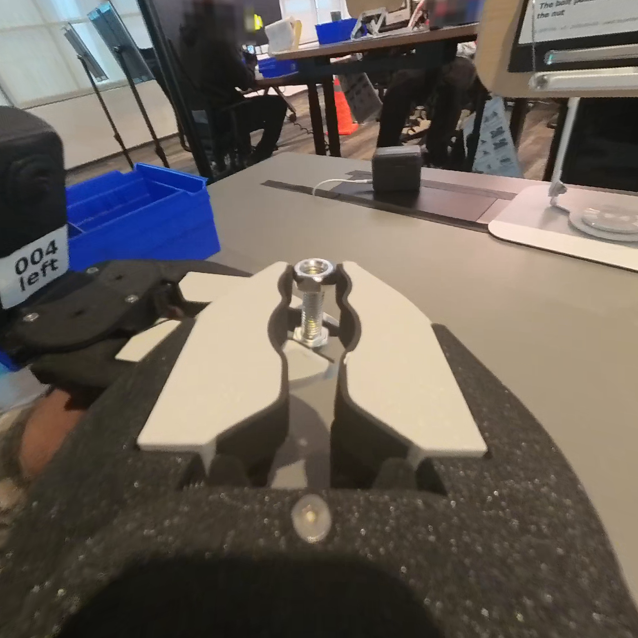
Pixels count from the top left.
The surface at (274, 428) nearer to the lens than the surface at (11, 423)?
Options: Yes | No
Yes
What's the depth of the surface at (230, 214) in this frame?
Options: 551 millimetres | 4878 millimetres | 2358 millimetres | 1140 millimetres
551 millimetres
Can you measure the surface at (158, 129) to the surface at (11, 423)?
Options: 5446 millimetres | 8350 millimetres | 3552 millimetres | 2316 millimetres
5446 millimetres
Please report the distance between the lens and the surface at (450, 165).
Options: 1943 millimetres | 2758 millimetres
1943 millimetres
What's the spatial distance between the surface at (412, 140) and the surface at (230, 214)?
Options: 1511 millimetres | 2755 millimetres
2755 millimetres
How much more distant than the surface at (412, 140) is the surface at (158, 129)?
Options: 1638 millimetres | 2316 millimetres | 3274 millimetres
1638 millimetres
